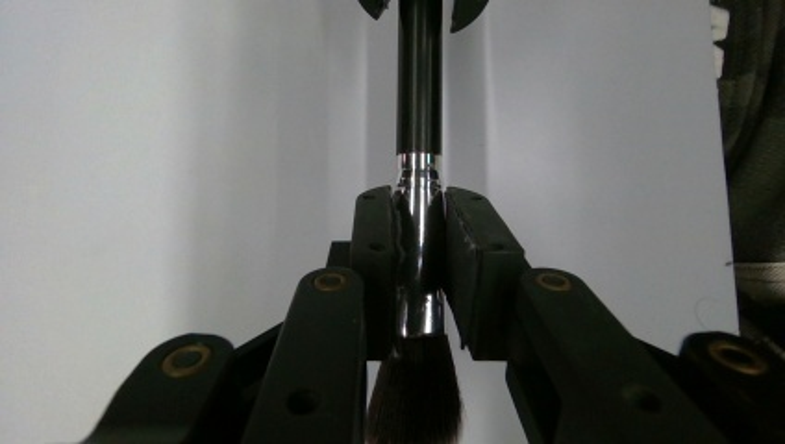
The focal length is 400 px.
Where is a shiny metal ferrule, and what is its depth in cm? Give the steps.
Location: (417, 200)
Opposite edges: (417, 152), (422, 335)
Apparent span = sqrt((422 - 417)^2 + (335 - 152)^2) = 183 px
True span: about 4.1 cm
Depth = focal length * true span / apparent span = 400 * 4.1 / 183 = 9.0 cm
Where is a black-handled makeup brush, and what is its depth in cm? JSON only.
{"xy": [415, 409], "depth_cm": 8.5}
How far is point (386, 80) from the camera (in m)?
0.143
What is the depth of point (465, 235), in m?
0.079
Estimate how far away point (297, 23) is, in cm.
14.7
